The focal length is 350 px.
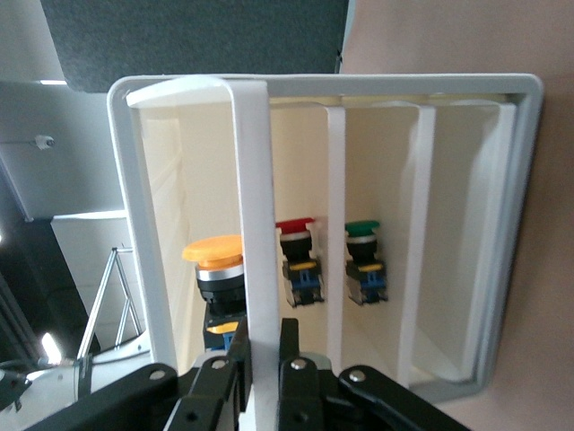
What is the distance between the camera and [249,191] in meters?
0.130

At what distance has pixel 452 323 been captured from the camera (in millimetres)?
335

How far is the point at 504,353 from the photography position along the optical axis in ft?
1.001

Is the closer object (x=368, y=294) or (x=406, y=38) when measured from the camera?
(x=368, y=294)

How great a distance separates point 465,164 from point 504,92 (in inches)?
2.74

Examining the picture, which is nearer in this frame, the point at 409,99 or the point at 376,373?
the point at 376,373

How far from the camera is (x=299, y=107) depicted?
0.747 feet

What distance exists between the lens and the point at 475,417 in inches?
13.59

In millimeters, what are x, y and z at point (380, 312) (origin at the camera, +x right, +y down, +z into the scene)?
(89, 92, 340)

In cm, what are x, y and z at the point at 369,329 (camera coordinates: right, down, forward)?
(8.0, 11.1, 34.8)

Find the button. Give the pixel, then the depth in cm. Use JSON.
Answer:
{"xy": [215, 255], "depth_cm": 22.2}

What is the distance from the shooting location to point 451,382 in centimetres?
32.7

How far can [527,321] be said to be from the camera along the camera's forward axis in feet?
0.913

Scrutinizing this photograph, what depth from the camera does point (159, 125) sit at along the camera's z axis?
0.882 ft

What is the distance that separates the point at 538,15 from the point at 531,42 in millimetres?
17

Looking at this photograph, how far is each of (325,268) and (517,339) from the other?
17.4cm

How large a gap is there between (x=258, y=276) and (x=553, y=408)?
273mm

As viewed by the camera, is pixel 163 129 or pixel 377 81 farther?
pixel 163 129
